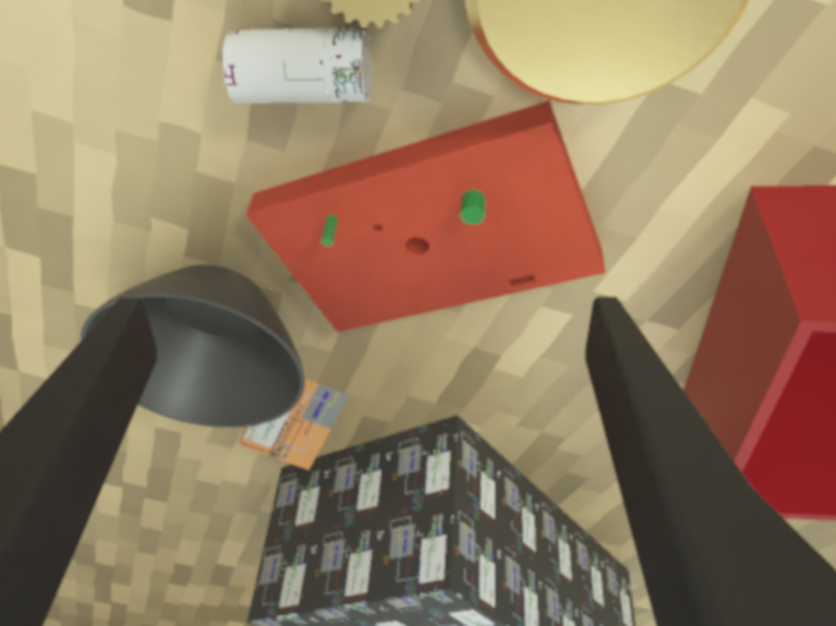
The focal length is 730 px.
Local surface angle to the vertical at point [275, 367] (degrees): 33
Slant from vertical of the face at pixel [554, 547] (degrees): 0
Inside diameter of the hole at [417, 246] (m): 0.011
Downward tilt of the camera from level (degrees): 40
